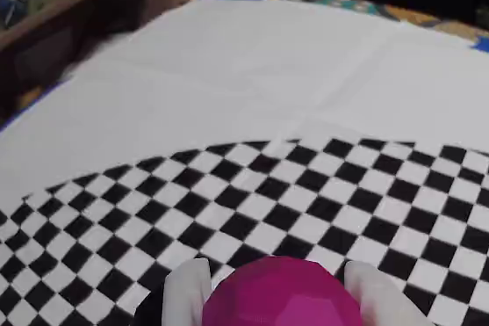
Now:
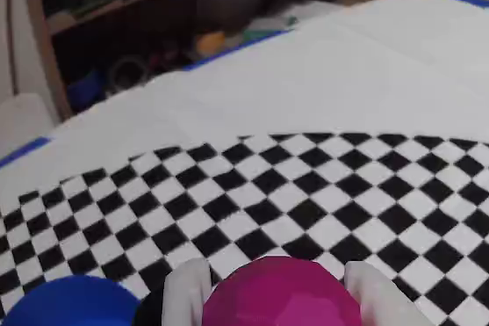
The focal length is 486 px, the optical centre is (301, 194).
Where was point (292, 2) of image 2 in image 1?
[100, 40]
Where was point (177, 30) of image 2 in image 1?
[3, 95]
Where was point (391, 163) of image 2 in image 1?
[151, 189]
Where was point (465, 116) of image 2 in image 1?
[227, 120]
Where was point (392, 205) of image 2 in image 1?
[153, 230]
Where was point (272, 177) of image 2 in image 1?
[51, 230]
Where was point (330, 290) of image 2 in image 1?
on the gripper
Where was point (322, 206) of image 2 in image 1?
[91, 247]
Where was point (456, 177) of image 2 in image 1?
[215, 186]
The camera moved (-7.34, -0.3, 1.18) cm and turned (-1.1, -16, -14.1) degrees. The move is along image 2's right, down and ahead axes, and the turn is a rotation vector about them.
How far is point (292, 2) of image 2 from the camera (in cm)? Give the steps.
Match in image 1: (100, 40)
Lens distortion: too large to triangulate
Depth ~ 125.5 cm
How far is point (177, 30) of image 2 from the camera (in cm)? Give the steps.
Match in image 1: (3, 95)
Lens distortion: too large to triangulate
Depth ~ 119.4 cm
